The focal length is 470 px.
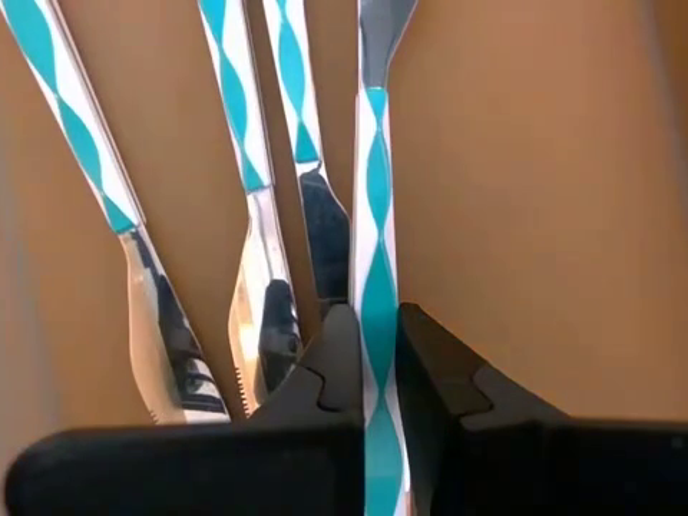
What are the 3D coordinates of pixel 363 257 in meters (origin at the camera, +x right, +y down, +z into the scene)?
(0.004, 0.000, 0.102)

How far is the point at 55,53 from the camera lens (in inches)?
4.11

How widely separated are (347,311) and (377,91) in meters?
0.050

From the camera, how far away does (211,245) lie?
109 mm

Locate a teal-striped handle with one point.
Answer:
(379, 187)

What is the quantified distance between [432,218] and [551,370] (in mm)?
48

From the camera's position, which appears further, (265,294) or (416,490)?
(265,294)

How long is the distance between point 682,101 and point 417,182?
68 millimetres

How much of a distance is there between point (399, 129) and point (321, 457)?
0.305ft

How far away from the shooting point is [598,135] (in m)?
0.117

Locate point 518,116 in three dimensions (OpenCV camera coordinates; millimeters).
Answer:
(43, -35, 116)

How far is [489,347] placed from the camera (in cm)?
11.5

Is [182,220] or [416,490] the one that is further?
[182,220]

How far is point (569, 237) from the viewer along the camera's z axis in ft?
0.383

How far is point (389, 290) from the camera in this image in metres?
0.102

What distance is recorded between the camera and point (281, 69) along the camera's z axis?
0.106 m

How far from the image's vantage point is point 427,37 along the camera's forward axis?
11.5cm
